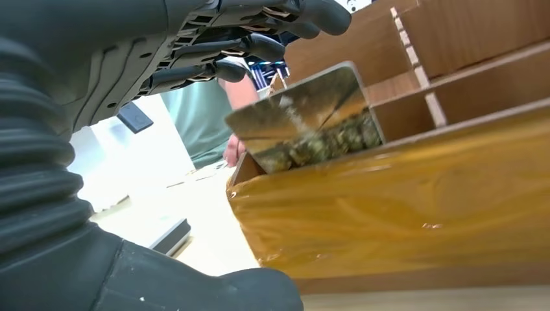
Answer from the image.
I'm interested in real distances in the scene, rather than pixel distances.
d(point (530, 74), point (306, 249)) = 11.7 cm
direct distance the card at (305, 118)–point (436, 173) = 5.2 cm
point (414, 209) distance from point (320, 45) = 17.8 cm
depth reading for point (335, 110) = 10.2 cm
